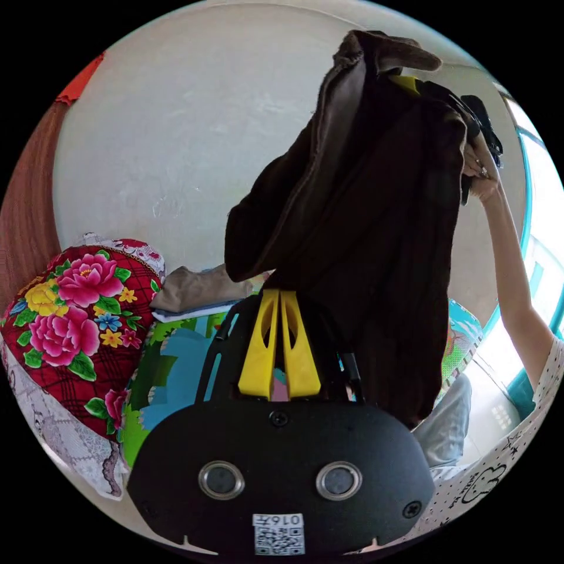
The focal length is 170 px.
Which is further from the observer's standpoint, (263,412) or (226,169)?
(226,169)

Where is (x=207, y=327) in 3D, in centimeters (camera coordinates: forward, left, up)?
(63.2, 32.4, -16.4)

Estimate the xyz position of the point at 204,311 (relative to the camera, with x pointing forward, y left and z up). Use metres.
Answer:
(0.687, 0.367, -0.106)

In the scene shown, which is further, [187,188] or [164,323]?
[187,188]

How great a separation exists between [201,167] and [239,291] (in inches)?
29.69

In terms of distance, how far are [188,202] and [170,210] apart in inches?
4.91

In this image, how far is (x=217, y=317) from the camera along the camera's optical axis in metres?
0.69

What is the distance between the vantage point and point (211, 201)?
858 mm

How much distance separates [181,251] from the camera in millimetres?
943

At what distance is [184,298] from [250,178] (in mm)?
779

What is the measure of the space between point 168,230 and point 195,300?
548mm

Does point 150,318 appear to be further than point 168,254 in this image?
No

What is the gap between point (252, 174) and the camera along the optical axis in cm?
84.9

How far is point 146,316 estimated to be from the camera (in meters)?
0.55

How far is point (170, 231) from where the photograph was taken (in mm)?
855

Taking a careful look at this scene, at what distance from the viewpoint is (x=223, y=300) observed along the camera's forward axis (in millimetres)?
708

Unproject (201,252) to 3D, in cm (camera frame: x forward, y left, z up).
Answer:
(99.9, 55.9, 23.2)

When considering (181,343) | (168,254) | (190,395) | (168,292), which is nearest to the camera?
(190,395)

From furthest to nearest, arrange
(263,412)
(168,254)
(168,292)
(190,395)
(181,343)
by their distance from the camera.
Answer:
(168,254), (168,292), (181,343), (190,395), (263,412)

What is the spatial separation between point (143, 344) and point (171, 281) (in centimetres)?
42.7

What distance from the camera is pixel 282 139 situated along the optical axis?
2.537 ft

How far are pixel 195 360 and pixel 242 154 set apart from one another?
1.07 m

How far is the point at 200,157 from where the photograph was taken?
692 millimetres
